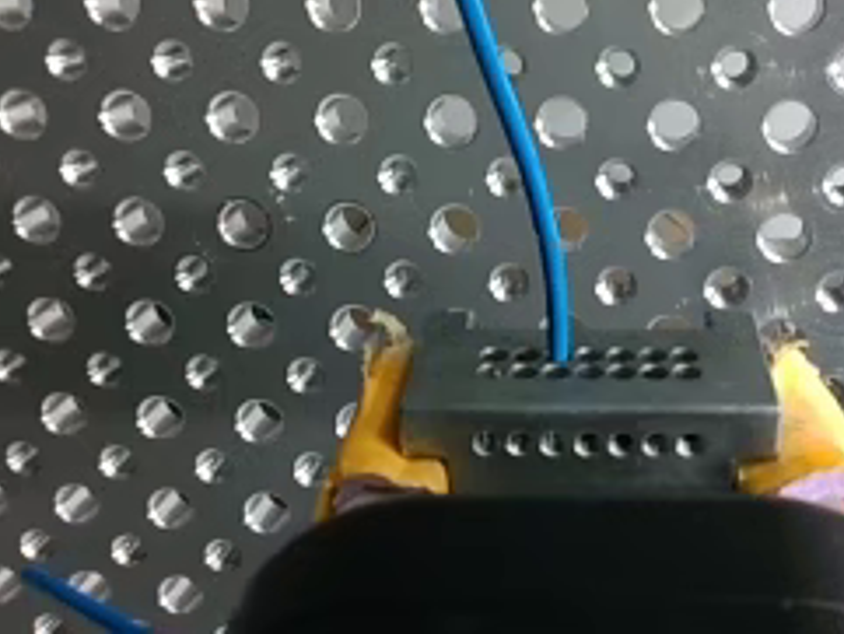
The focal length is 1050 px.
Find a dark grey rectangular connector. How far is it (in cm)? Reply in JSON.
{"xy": [642, 418], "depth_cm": 12.1}
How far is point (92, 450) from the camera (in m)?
0.214
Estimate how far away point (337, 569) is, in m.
0.086
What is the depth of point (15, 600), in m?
0.225
